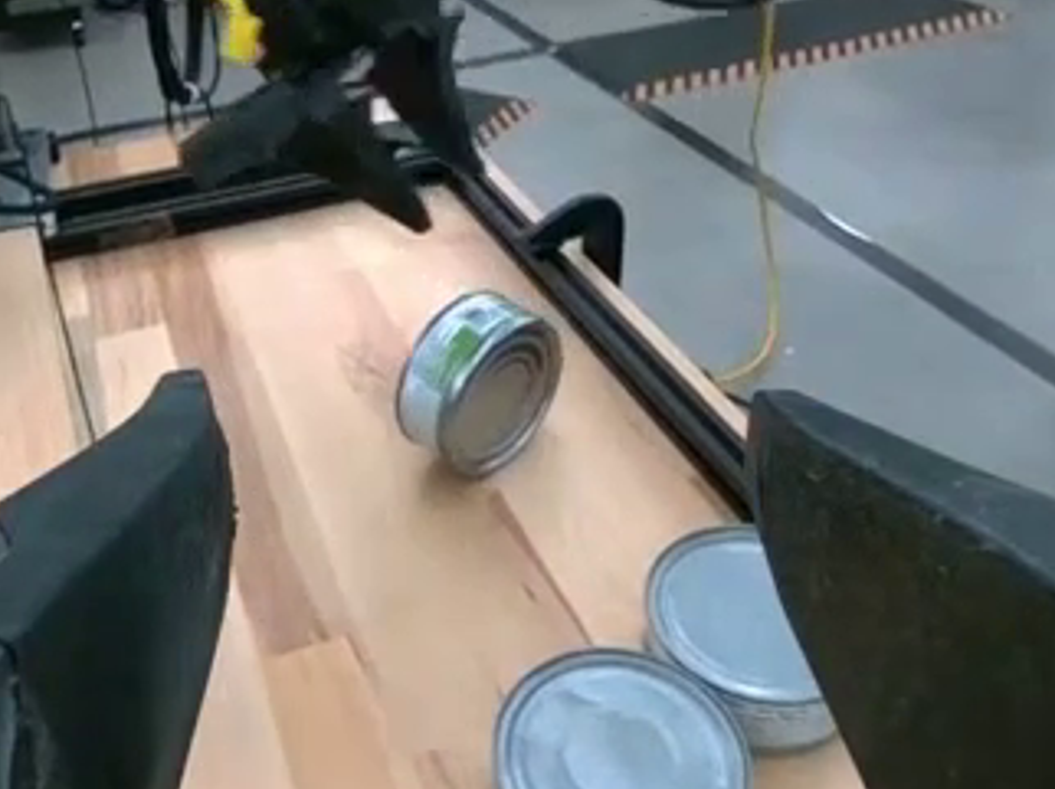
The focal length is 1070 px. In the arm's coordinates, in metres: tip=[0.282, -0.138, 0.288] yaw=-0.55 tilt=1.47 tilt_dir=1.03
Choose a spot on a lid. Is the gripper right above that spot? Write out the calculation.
Lid: at (624, 757)
Spot straight below the gripper: below the image
Error right in the image ≈ 0.059 m
Error up in the image ≈ 0.155 m
Image right, in the arm's axes = (cos(yaw), sin(yaw)) = (cos(-0.55), sin(-0.55)) = (0.853, -0.523)
Image up, in the arm's axes = (-sin(yaw), cos(yaw)) = (0.523, 0.853)
Move = error right × image right + error up × image up = 0.059 × (0.853, -0.523) + 0.155 × (0.523, 0.853) = (0.131, 0.101) m
New position = tip + move = (0.282, -0.138) + (0.131, 0.101) = (0.413, -0.037) m
Length of the move = √(0.131² + 0.101²) = 0.165 m
Lined up (within 0.02 m)? 0.165 ≥ 0.02, so no
